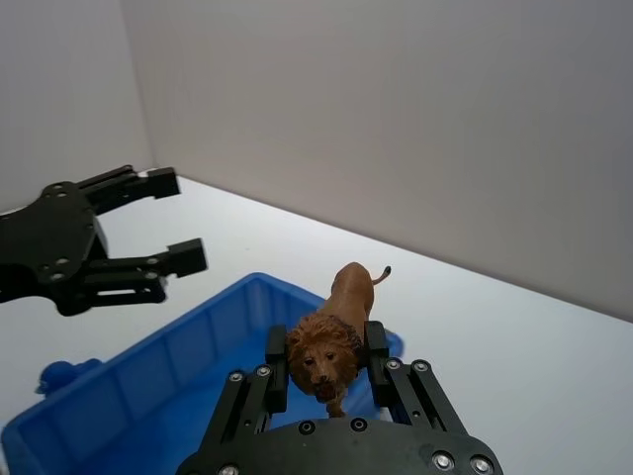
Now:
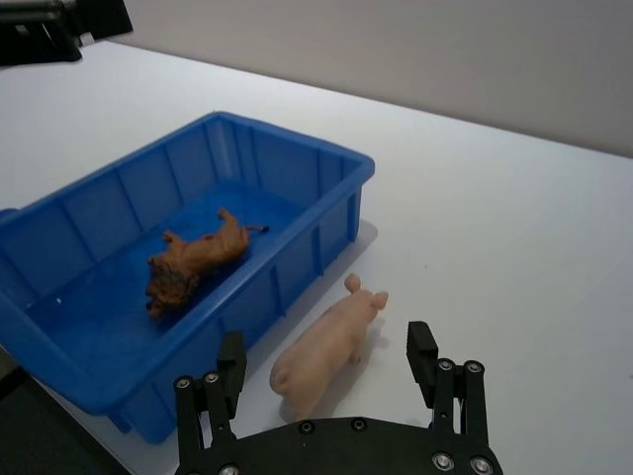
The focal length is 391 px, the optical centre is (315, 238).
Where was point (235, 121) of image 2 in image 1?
[273, 284]
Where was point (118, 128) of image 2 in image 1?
hidden
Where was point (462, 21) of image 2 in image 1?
[480, 190]
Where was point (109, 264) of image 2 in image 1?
[145, 424]
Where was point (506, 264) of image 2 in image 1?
[535, 452]
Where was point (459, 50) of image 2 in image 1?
[478, 214]
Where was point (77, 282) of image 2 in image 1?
[113, 443]
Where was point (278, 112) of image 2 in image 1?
[309, 255]
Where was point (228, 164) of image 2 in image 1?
[263, 318]
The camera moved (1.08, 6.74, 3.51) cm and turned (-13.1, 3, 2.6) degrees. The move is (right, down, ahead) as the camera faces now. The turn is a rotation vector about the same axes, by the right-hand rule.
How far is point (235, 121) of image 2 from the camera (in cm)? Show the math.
In image 1: (273, 284)
Lens distortion: small
Without the rotation = (273, 284) rotated by (13.1, -3, -2.6) degrees = (252, 197)
Disparity in y = 197 - 121 = 76 px
Pixels from centre = 197 - 238 = -41 px
Depth = (focal length · move down - pixels from centre · move ahead) / disparity = (391 · 6.74 - (-41) · 3.51) / 76 = (2635.34 - (-143.91)) / 76 = 2779.25 / 76 = 36.6 cm
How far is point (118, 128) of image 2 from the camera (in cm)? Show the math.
In image 1: hidden, so can't triangulate
Depth by eye ≈ 52.7 cm
